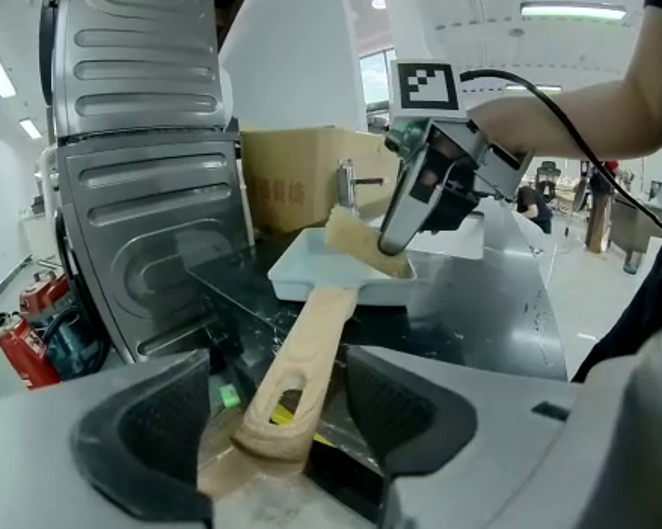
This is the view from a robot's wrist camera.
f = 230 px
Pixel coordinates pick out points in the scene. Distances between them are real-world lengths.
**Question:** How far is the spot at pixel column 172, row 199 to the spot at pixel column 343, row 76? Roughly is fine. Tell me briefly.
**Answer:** Looks like 46 inches.

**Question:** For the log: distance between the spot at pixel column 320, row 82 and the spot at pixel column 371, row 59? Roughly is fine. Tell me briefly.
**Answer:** Looks like 172 inches.

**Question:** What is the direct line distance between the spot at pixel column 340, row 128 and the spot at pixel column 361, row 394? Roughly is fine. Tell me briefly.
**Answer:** Straight line: 29 inches.

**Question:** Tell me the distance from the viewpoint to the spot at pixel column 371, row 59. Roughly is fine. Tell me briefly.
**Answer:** That's 152 inches.

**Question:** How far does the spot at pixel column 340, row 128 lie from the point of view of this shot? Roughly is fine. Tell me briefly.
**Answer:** It's 26 inches away.

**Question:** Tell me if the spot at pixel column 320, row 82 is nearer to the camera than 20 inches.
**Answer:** No.

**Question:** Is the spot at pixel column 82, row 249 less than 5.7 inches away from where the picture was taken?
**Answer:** No.

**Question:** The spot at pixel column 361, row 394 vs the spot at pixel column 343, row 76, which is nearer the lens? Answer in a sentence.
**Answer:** The spot at pixel column 361, row 394 is nearer the lens.

